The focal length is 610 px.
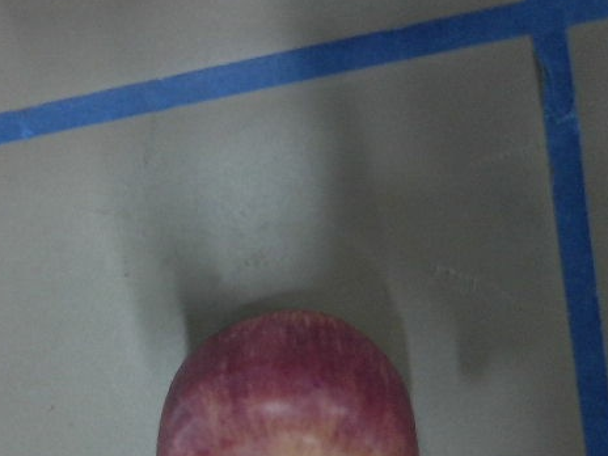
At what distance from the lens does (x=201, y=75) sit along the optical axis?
7.63 inches

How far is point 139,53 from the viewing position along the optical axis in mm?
193

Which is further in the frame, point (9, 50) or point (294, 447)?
point (9, 50)

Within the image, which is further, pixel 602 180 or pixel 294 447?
pixel 602 180

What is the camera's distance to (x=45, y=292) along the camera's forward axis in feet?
0.665

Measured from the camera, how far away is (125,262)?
201 millimetres

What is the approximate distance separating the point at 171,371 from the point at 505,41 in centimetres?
15.1

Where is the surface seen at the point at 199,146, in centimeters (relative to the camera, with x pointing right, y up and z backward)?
(-3.4, 2.6, -19.6)

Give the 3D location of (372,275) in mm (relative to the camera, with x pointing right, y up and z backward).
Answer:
(22, -16, -200)

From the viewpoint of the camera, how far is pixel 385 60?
0.193 metres

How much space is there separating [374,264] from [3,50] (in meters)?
0.139

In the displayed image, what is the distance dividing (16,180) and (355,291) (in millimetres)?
119

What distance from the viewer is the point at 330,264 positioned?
0.656ft

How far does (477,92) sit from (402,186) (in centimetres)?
3.6

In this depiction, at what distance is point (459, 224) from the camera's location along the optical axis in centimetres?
19.8

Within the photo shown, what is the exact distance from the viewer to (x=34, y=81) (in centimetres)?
19.5

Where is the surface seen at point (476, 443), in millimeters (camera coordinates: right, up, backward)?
(58, -73, -206)

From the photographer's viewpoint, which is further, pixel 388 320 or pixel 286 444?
pixel 388 320

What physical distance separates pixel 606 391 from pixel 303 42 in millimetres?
149

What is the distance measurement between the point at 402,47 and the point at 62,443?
0.581 feet

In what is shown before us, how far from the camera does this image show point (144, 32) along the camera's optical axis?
0.632 feet
